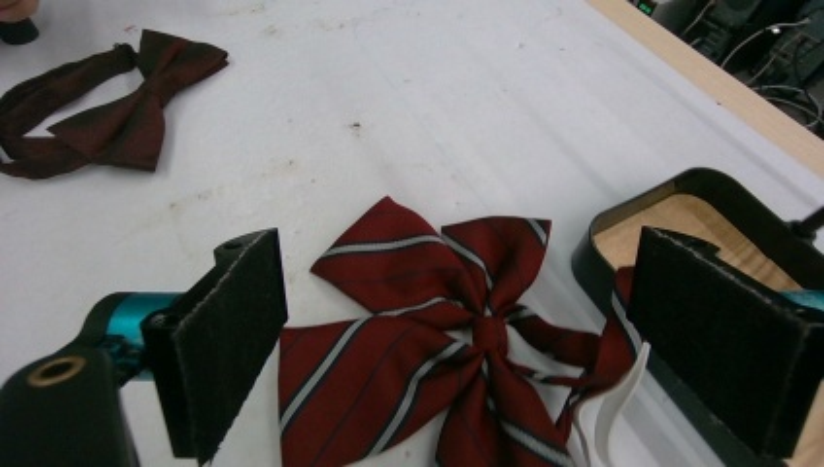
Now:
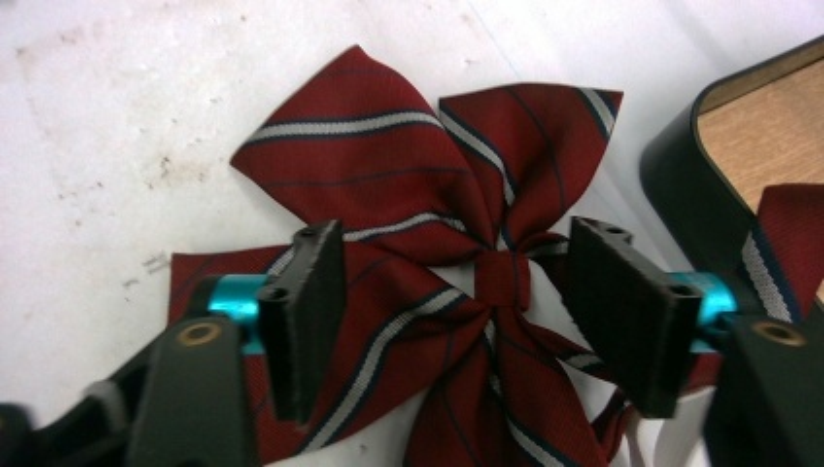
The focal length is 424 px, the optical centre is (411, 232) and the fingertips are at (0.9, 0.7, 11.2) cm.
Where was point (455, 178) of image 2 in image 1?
[455, 274]
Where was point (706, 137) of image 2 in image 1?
[606, 245]
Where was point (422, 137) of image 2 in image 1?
[433, 250]
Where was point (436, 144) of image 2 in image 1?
[442, 254]
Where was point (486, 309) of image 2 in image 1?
[481, 351]
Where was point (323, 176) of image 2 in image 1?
[372, 276]
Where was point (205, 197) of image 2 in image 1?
[293, 293]
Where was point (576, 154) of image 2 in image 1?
[527, 258]
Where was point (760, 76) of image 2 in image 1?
[635, 206]
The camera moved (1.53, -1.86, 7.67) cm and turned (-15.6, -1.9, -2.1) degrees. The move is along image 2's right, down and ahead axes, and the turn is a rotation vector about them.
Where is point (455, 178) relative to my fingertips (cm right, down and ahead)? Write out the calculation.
Match in image 1: (455, 274)
Lens distortion: small
Corrected for the turn = (455, 274) rotated by (15.6, 1.9, 2.1) degrees = (470, 160)
Disparity in y = 160 - 178 = -18 px
Pixels from centre = 160 - 232 = -72 px
Depth = (focal length * move down - pixels from centre * move ahead) / disparity = (424 * (-1.86) - (-72) * 7.67) / (-18) = (-788.64 - (-552.24)) / (-18) = -236.4 / (-18) = 13.1 cm
Right of the camera = (x - centre x) * depth / focal length = (455 - 411) * 13.1 / 424 = 1.4 cm
Down from the camera = (y - centre y) * depth / focal length = (178 - 232) * 13.1 / 424 = -1.7 cm
Offset = (right, down, depth) - fingertips = (1.4, -1.7, 13.1) - (0.9, 0.7, 11.2) = (0.5, -2.4, 1.9) cm
Between the fingers? no
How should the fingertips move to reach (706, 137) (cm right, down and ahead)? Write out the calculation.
Match in image 1: (606, 245)
Lens distortion: small
Corrected for the turn = (606, 245) rotated by (15.6, 1.9, 2.1) degrees = (631, 135)
Disparity in x = 631 - 706 = -75 px
Pixels from centre = 631 - 411 = 220 px
Depth = (focal length * move right - pixels from centre * move ahead) / disparity = (424 * 1.53 - 220 * 7.67) / (-75) = (648.72 - 1687.4) / (-75) = -1038.68 / (-75) = 13.8 cm
Right of the camera: about 9.7 cm
Down from the camera: about -3.2 cm
Offset = (right, down, depth) - fingertips = (9.7, -3.2, 13.8) - (0.9, 0.7, 11.2) = (8.8, -3.9, 2.6) cm
Between the fingers? no
